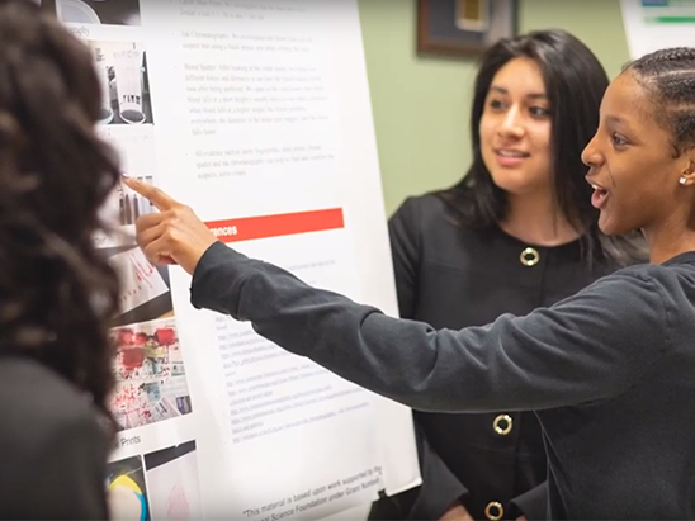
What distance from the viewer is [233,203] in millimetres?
1599

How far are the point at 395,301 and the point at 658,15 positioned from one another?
52.7 inches

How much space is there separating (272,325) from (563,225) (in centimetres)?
86

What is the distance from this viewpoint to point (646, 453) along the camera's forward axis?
4.02 ft

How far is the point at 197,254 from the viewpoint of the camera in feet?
4.05

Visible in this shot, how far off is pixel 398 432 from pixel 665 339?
775 millimetres

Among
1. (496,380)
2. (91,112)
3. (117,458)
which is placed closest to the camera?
(91,112)

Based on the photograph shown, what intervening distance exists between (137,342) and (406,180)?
114 cm

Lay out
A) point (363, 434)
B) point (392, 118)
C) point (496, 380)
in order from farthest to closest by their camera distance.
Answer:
1. point (392, 118)
2. point (363, 434)
3. point (496, 380)

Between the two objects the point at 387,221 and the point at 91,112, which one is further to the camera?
the point at 387,221

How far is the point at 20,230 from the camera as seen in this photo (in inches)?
27.4

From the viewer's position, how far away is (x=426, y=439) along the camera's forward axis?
1910 millimetres

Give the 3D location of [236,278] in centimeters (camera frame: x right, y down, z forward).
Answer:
(-14, 2, 121)

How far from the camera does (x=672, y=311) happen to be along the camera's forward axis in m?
1.19

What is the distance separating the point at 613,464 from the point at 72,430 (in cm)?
78

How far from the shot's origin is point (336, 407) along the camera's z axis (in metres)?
1.75

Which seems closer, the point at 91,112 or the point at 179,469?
the point at 91,112

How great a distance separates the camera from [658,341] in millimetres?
1179

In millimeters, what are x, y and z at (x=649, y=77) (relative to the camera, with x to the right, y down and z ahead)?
(400, -242, 1281)

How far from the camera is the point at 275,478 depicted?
162 cm

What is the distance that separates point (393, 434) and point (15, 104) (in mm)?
1282

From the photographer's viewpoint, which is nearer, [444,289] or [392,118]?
[444,289]

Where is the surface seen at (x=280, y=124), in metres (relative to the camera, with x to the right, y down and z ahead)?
(-0.12, -0.24, 1.69)
